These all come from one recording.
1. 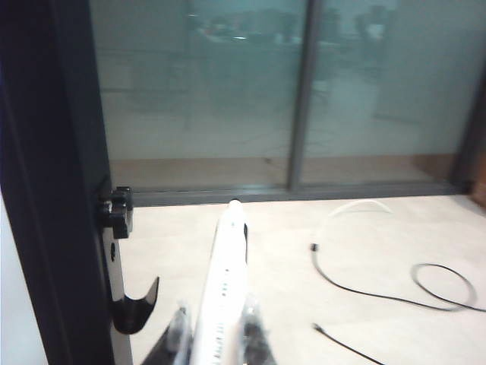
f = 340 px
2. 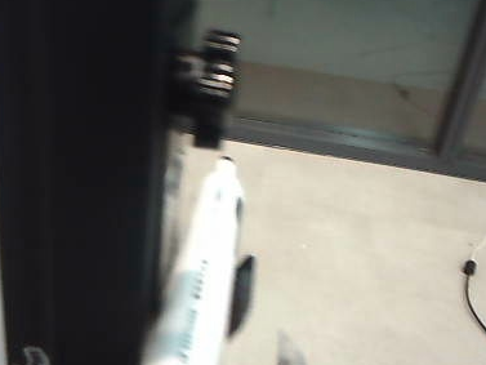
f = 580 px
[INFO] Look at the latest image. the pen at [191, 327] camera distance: 117 millimetres.
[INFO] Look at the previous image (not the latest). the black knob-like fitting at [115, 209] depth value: 145 millimetres.
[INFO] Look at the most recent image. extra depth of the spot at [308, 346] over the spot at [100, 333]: 1143 millimetres.
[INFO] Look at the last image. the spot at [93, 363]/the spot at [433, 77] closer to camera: The spot at [93, 363].
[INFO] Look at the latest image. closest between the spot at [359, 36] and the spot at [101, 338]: The spot at [101, 338].
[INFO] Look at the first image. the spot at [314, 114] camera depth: 1881 millimetres.
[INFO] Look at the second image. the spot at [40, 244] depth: 115 millimetres.
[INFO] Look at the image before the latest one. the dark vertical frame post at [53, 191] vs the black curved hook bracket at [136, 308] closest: The dark vertical frame post.
